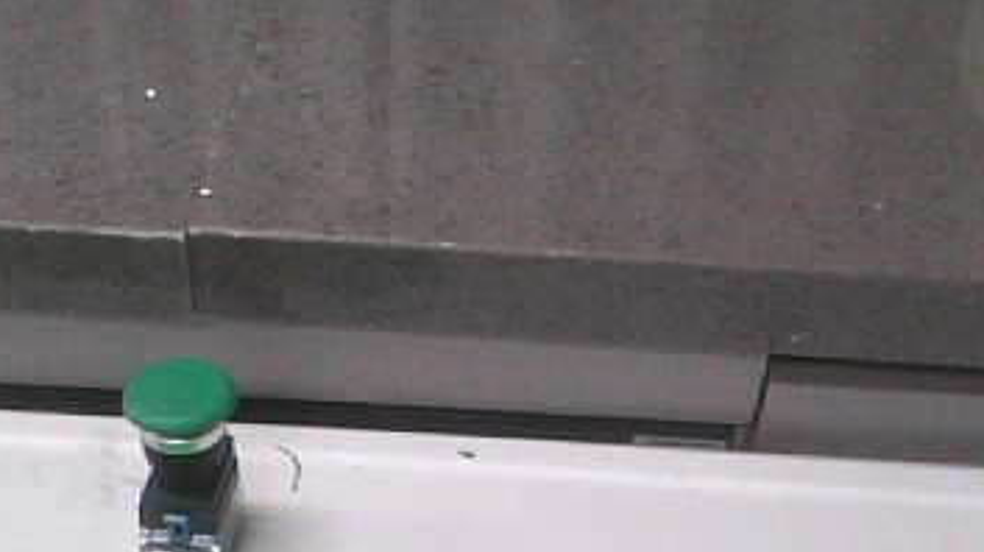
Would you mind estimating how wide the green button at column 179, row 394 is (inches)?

1.5 in

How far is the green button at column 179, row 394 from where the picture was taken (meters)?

0.464 m

